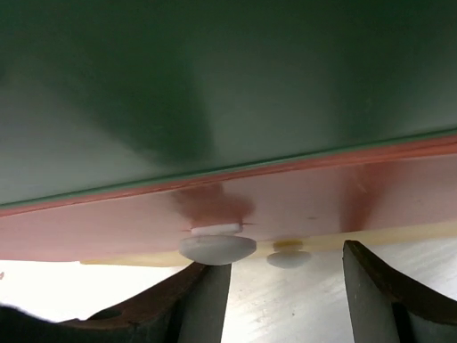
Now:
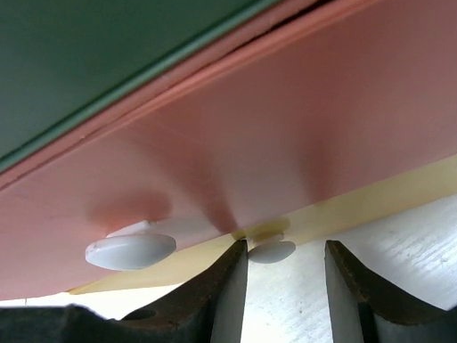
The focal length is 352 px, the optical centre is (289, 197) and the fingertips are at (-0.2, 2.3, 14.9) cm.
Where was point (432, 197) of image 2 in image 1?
[434, 234]
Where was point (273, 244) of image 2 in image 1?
[292, 252]
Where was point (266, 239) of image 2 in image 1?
[287, 247]
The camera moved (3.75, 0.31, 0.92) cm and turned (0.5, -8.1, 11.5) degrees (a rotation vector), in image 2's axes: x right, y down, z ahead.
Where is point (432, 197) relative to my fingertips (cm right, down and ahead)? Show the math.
In image 1: (434, 234)
Lens distortion: small
Without the rotation = (434, 234) rotated by (-0.5, 8.1, -11.5) degrees = (501, 203)
Shift in x = 501 - 432 = 69 px
Pixels from centre = 501 - 289 = 212 px
Depth = (focal length · move right - pixels from centre · move ahead) / shift = (352 · 3.75 - 212 · 0.92) / 69 = (1320 - 195.04) / 69 = 1124.96 / 69 = 16.3 cm
Right of the camera = (x - centre x) · depth / focal length = (432 - 289) · 16.3 / 352 = 6.6 cm
Down from the camera = (y - centre y) · depth / focal length = (197 - 197) · 16.3 / 352 = 0.0 cm
Offset = (right, down, depth) - fingertips = (6.6, 0.0, 16.3) - (-0.2, 2.3, 14.9) = (6.8, -2.3, 1.4) cm
Between the fingers? no
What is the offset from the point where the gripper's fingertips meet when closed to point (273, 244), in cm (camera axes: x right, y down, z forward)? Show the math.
In image 1: (292, 252)
Lens distortion: small
Without the rotation = (292, 252) rotated by (-0.5, 8.1, -11.5) degrees = (353, 249)
Shift in x = 353 - 273 = 80 px
Pixels from centre = 353 - 289 = 64 px
Depth = (focal length · move right - pixels from centre · move ahead) / shift = (352 · 3.75 - 64 · 0.92) / 80 = (1320 - 58.88) / 80 = 1261.12 / 80 = 15.8 cm
Right of the camera = (x - centre x) · depth / focal length = (273 - 289) · 15.8 / 352 = -0.7 cm
Down from the camera = (y - centre y) · depth / focal length = (244 - 197) · 15.8 / 352 = 2.1 cm
Offset = (right, down, depth) - fingertips = (-0.7, 2.1, 15.8) - (-0.2, 2.3, 14.9) = (-0.5, -0.2, 0.9) cm
Between the fingers? maybe
